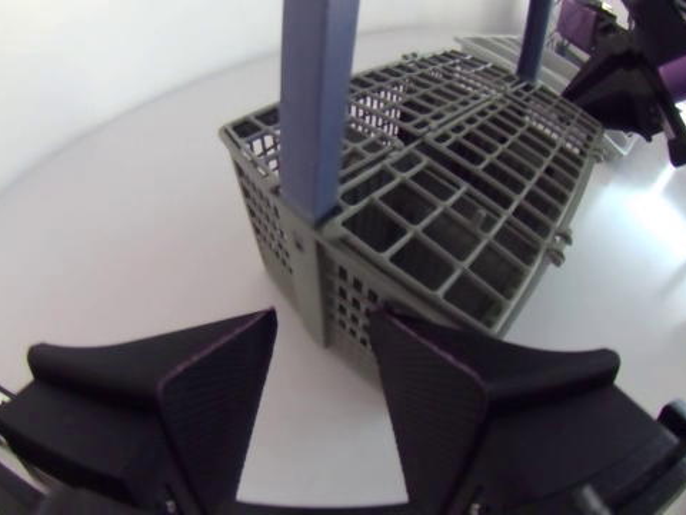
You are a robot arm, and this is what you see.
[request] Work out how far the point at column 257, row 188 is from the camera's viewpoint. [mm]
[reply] Roughly 134 millimetres.
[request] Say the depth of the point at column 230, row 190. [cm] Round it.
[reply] The point at column 230, row 190 sits about 28 centimetres away.
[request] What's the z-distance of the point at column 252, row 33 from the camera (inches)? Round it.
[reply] Depth: 18 inches.
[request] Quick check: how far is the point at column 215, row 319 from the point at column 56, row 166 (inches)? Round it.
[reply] Roughly 15 inches in a straight line.
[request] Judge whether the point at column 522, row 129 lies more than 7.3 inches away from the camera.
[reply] no
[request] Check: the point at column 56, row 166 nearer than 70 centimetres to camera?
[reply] yes
